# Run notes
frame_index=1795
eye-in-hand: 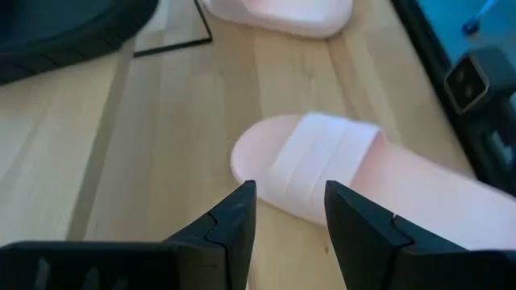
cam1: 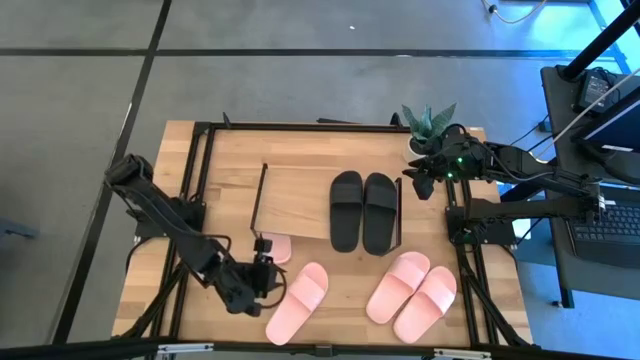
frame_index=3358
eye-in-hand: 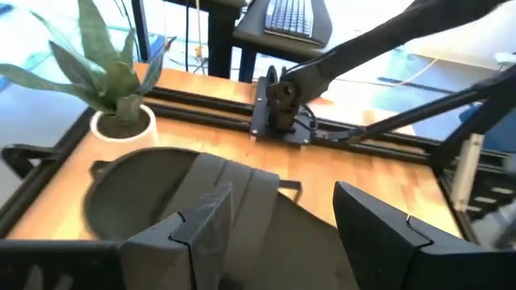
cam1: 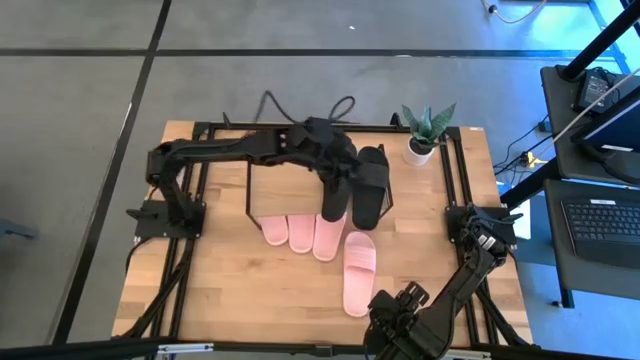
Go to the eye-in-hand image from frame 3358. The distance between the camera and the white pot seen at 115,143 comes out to 40.0 cm.
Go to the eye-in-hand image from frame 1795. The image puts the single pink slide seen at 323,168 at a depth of 22.4 cm.
